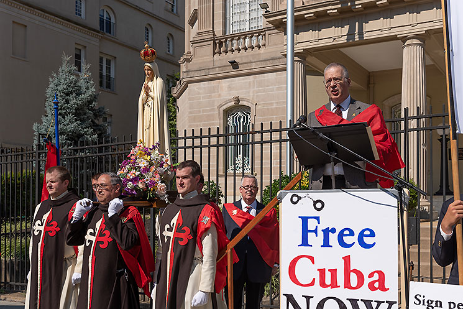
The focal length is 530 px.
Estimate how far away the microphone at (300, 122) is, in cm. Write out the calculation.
Opposite edges: (303, 115), (293, 128)
Actual size across the line of sight ≈ 10.5 cm
Apparent size = √((303 - 293)² + (128 - 115)²) = 16 px
Depth = focal length · actual size / apparent size = 530 · 10.5 / 16 = 347.8 cm
